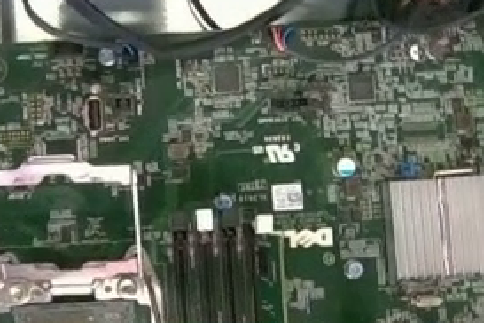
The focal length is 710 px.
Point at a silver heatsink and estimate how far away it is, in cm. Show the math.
Pixel: (444, 215)
Edges: (441, 178), (447, 275)
Size in pixels = √((447 - 441)² + (275 - 178)²) = 97 px
Actual size ≈ 4.1 cm
Distance from the camera = focal length × actual size / size in pixels = 710 × 4.1 / 97 = 30.0 cm
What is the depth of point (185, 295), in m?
0.30
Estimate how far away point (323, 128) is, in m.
0.31
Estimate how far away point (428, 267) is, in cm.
29.1
